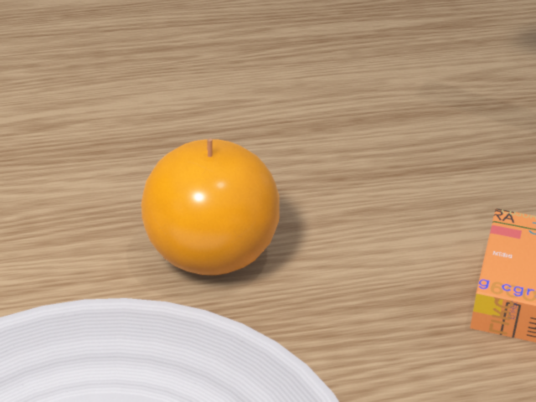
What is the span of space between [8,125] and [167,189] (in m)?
0.190

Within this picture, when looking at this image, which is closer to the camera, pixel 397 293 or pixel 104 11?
pixel 397 293

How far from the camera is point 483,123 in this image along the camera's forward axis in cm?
74.5

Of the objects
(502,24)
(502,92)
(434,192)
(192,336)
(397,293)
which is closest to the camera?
(192,336)

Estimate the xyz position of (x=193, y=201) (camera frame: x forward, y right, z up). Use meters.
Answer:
(0.581, -0.038, 0.000)

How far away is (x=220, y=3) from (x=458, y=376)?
1.313 feet

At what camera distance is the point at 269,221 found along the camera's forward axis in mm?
599

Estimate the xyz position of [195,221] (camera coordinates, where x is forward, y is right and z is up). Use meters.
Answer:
(0.581, -0.037, -0.010)

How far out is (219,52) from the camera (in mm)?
809

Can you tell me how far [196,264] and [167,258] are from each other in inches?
0.69

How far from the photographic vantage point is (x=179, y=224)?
0.584 meters

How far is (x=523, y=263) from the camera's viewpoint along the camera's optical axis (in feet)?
1.961

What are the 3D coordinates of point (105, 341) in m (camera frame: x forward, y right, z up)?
(0.568, -0.081, -0.070)

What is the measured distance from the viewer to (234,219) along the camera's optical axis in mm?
584

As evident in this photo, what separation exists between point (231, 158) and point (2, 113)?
0.712ft

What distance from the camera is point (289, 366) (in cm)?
55.0

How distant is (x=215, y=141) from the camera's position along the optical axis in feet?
1.999

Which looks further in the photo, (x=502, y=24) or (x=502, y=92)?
(x=502, y=24)

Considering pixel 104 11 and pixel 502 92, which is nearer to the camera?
pixel 502 92

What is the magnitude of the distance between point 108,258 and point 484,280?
0.676ft

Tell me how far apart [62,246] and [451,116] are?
0.895 ft

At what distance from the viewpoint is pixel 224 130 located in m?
0.734

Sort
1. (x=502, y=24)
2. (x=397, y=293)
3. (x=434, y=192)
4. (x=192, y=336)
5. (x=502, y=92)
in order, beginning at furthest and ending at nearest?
(x=502, y=24) → (x=502, y=92) → (x=434, y=192) → (x=397, y=293) → (x=192, y=336)
